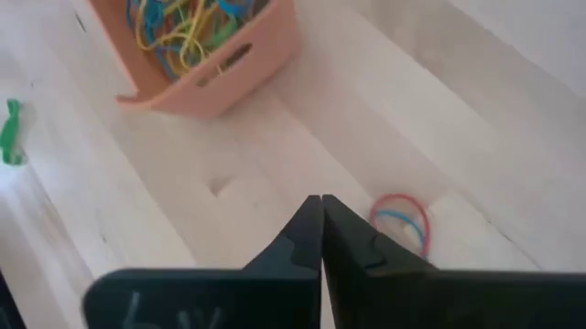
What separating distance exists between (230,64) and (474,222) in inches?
7.74

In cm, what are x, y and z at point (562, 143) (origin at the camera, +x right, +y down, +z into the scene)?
(17.3, -1.3, 18.7)

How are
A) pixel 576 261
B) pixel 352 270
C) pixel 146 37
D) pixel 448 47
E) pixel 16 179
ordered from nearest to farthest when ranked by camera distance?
pixel 352 270
pixel 576 261
pixel 448 47
pixel 146 37
pixel 16 179

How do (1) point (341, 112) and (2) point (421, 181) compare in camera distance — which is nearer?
(2) point (421, 181)

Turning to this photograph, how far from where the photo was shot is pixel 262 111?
0.248 m

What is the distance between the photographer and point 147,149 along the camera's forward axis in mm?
273

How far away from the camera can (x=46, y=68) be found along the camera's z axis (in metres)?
0.324

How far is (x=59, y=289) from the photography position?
279 mm

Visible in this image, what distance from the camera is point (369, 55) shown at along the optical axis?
0.754ft

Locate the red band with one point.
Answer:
(400, 219)

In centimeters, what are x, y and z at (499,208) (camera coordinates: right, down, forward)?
(13.6, 2.9, 19.2)

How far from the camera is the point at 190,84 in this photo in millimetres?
185

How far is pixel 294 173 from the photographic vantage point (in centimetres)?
23.3

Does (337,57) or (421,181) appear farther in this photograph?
(337,57)

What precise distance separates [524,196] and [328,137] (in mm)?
134

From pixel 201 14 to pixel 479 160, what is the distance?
0.771 feet

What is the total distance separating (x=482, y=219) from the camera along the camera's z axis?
19.4 cm

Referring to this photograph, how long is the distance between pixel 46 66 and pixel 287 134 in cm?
29.4
